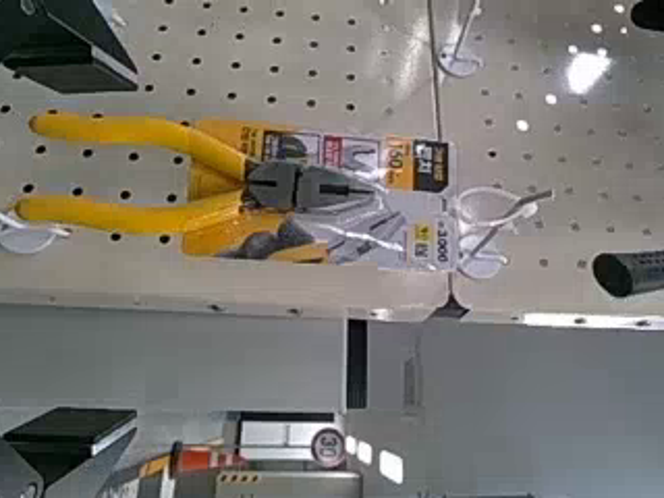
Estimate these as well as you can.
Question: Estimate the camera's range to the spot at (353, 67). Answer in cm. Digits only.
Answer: 35.4

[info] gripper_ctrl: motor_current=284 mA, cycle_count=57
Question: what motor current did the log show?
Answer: the log showed a motor current of 284 mA.

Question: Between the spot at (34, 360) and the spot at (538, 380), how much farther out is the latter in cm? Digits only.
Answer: 64.3

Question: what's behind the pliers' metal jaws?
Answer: the printed packaging card is behind the jaws.

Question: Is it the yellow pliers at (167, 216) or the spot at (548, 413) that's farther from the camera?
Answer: spot at (548, 413)

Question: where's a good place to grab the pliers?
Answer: by the yellow handles

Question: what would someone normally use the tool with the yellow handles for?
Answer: gripping, bending and cutting wire

